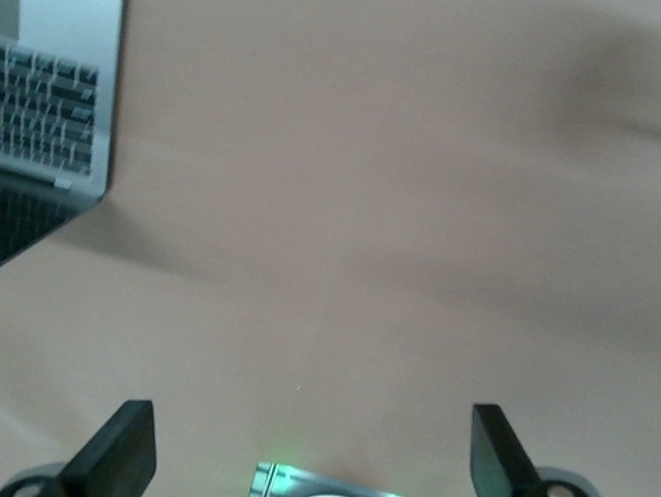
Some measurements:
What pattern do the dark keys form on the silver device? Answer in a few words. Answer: rows of a grid
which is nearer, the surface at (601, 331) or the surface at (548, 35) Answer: The surface at (548, 35)
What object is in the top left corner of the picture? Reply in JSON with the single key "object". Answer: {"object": "laptop"}
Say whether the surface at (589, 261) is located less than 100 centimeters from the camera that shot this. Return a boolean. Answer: True
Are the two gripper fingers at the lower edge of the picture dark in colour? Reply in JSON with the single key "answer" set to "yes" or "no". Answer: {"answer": "yes"}
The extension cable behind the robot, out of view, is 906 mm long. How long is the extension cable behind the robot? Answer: The extension cable is 906 mm long.
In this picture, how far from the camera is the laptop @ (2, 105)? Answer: Around 48.9 centimeters
